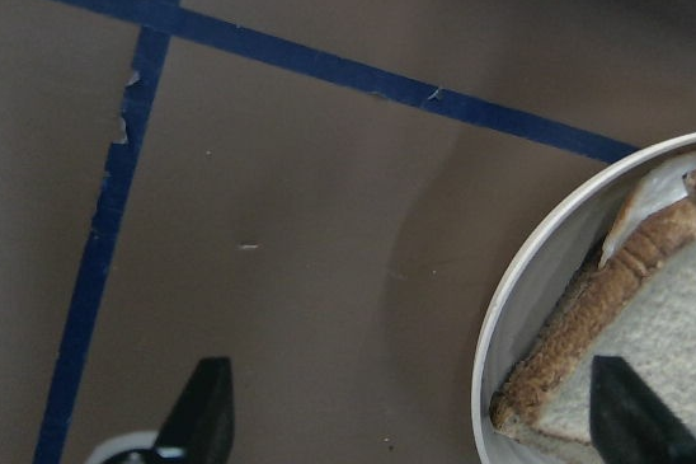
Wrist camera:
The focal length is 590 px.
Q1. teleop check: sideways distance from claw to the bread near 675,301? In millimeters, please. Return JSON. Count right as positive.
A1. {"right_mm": 99}

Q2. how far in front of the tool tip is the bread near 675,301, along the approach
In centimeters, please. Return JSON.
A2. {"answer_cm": 5.1}

